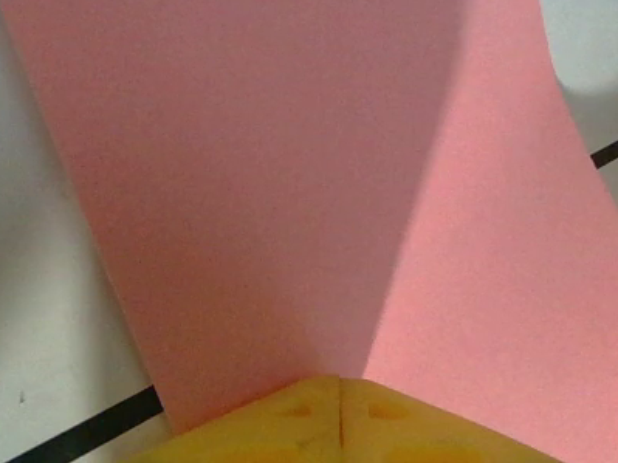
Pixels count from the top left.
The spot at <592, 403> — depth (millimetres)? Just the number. 143
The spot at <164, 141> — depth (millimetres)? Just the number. 78
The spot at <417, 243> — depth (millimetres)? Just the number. 106
